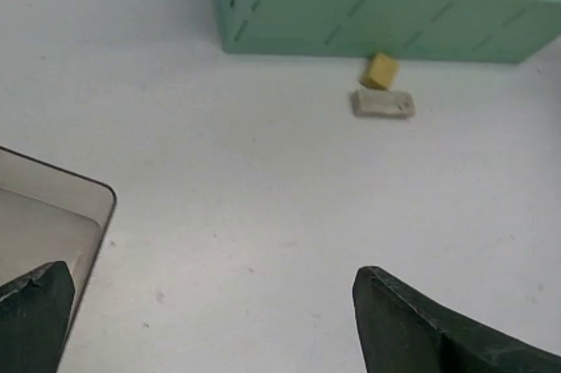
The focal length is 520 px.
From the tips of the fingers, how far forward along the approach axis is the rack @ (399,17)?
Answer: I'd say 0.296 metres.
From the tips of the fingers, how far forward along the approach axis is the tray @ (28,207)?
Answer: I'd say 0.125 metres.
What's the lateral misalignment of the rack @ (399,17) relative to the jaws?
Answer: Something like 0.136 metres to the right.
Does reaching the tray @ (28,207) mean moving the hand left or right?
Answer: That's left.
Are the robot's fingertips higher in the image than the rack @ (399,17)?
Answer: No.
